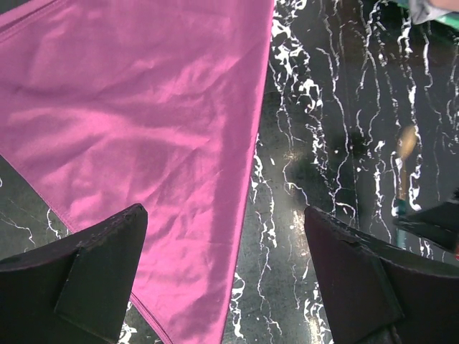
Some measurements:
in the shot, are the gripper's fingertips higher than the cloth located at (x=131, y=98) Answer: no
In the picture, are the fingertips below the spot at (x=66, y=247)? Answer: no
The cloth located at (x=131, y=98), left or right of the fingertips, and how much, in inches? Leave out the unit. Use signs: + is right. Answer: -4.3
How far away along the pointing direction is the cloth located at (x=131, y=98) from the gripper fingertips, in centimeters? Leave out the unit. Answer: 18.3
